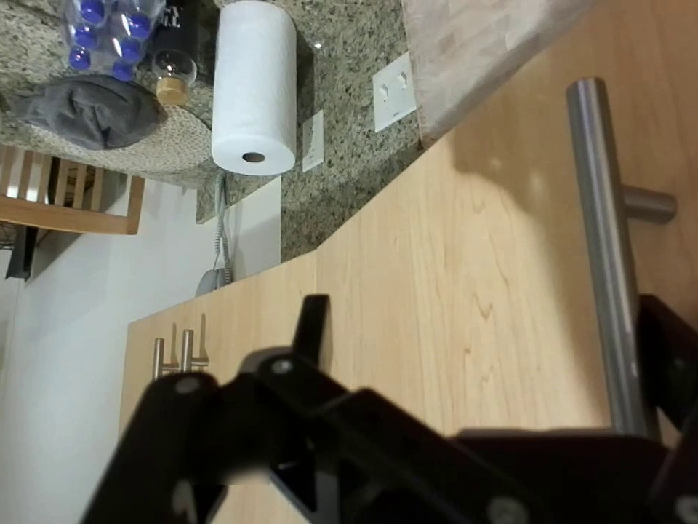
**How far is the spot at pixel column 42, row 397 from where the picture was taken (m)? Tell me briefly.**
Depth: 2.85 m.

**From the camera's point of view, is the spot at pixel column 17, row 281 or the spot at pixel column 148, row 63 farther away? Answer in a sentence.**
The farther one is the spot at pixel column 17, row 281.

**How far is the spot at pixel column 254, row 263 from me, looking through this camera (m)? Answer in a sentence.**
The depth is 1.27 m.

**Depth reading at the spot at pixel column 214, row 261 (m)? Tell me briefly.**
Looks like 1.40 m.

